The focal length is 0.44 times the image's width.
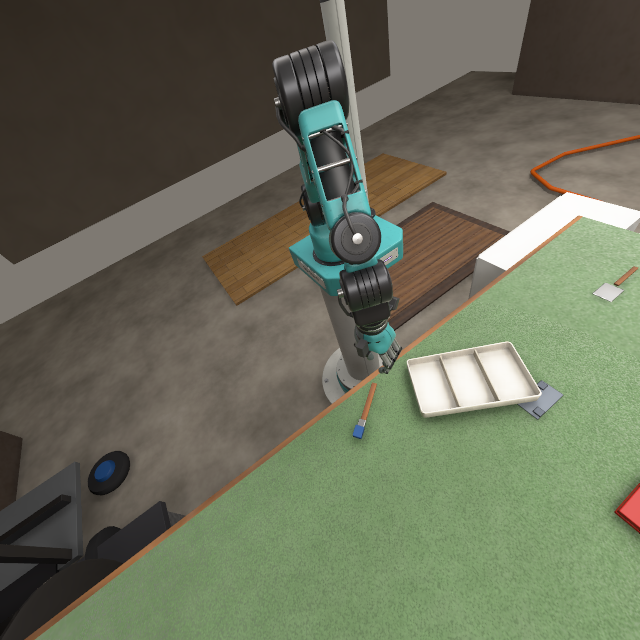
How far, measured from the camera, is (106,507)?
5.051ft

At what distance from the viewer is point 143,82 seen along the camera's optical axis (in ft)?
11.677

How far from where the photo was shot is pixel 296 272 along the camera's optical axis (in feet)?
7.820

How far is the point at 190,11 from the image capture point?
344.6 centimetres

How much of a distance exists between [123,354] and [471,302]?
2.388 meters

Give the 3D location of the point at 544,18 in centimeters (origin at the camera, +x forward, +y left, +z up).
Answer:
(294.1, -221.3, 297.1)

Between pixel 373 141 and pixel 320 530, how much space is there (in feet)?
13.207

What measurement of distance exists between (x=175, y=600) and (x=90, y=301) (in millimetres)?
3022

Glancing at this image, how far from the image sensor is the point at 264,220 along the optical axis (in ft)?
9.947

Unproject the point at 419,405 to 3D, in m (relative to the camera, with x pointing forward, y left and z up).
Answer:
(0.702, -0.234, -0.201)

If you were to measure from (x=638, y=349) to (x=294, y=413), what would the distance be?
1352 millimetres

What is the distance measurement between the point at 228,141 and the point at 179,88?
0.812m

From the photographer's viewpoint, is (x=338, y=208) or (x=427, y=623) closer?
(x=338, y=208)

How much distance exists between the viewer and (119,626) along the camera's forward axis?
1.958ft

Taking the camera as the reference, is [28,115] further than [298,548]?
Yes

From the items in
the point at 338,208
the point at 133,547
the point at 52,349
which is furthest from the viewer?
the point at 52,349

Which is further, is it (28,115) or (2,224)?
(2,224)

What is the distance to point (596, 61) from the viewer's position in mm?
2817

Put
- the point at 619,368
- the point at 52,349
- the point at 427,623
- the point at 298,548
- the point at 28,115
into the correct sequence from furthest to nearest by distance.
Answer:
the point at 28,115 → the point at 52,349 → the point at 619,368 → the point at 298,548 → the point at 427,623

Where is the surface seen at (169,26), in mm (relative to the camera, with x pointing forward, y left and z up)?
(3421, 1725, 3364)

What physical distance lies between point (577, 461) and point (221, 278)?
243.8cm

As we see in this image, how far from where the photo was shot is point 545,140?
274.0cm

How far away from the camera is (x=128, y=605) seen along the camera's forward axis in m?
0.615
